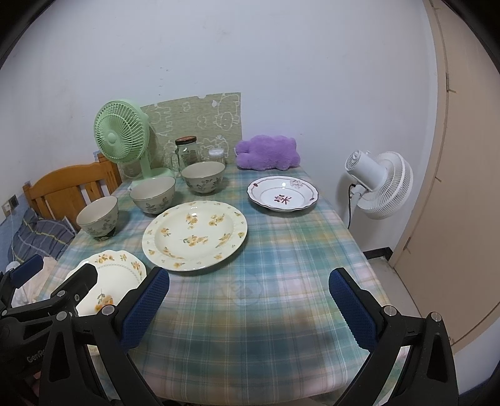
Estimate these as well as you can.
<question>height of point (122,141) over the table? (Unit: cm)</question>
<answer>Its height is 18.9 cm.</answer>
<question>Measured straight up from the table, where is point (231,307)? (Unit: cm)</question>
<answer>Its height is 0.0 cm.</answer>
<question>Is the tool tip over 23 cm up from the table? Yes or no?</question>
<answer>no</answer>
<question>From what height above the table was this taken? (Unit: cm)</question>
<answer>The camera is at 25.4 cm.</answer>
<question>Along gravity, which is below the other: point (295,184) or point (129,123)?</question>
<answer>Point (295,184) is lower.</answer>
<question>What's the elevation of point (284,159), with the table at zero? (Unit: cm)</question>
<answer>It's 4.2 cm up.</answer>
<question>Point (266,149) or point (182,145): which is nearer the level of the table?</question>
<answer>It's point (266,149).</answer>
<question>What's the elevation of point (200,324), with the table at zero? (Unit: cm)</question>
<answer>It's 0.0 cm up.</answer>
